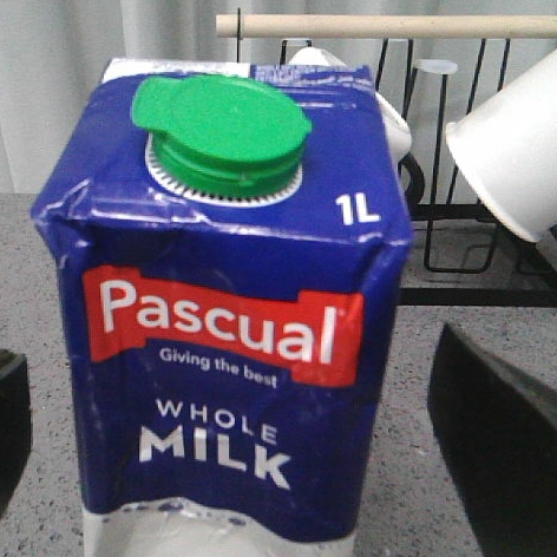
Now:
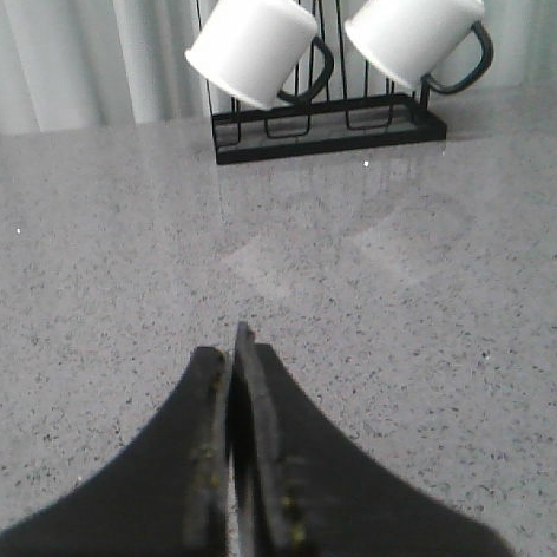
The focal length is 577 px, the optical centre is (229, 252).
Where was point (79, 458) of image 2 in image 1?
out of view
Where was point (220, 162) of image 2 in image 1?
hidden
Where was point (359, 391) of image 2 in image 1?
out of view
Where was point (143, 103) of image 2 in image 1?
hidden
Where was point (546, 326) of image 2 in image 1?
out of view
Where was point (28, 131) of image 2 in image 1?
[0, 190]
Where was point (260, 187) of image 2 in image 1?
hidden
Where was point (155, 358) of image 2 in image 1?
out of view
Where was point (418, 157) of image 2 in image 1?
[529, 339]
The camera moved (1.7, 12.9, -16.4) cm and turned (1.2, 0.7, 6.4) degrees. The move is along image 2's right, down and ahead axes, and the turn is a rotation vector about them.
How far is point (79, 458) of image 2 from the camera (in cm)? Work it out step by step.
In image 1: out of view, so can't triangulate
Depth ≈ 26.7 cm
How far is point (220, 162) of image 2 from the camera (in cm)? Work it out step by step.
In image 1: hidden, so can't triangulate
Depth ≈ 56.5 cm
